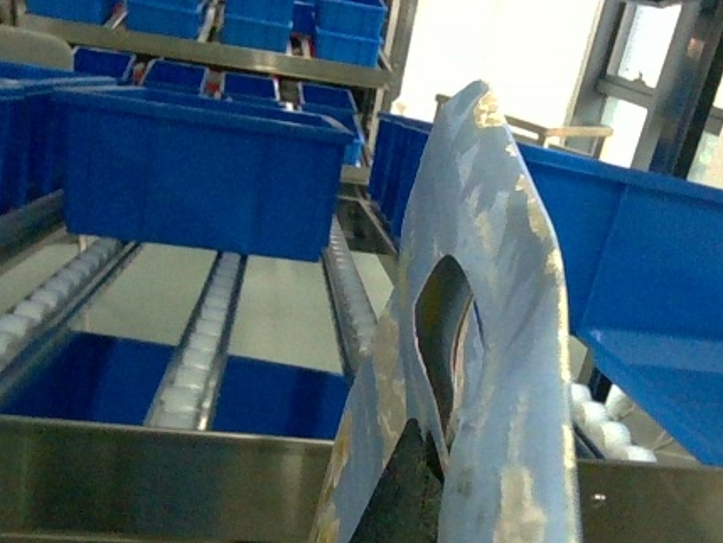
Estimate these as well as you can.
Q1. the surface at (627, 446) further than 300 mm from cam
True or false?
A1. True

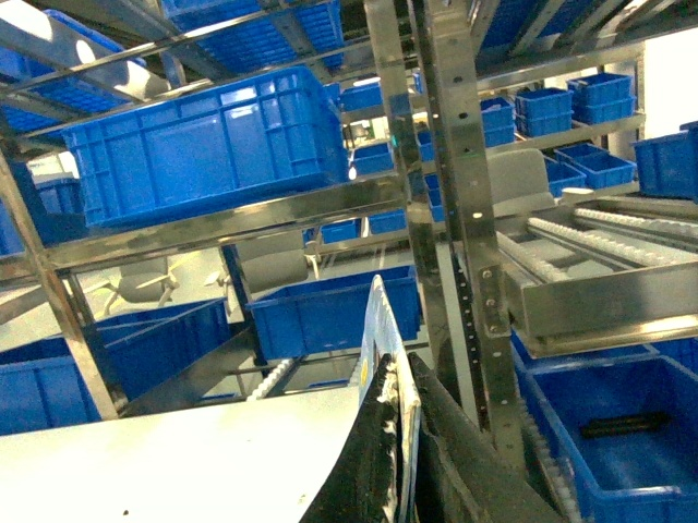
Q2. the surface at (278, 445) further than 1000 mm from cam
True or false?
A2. False

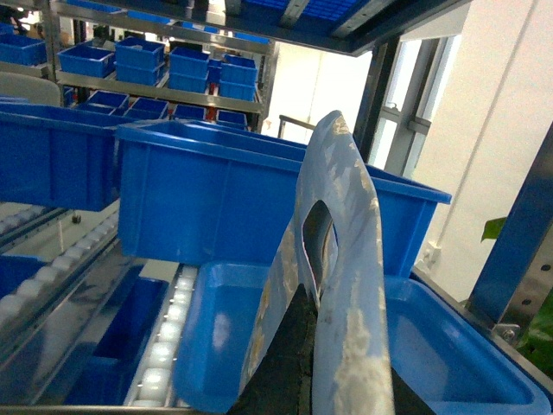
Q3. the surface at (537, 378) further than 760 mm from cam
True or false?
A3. False

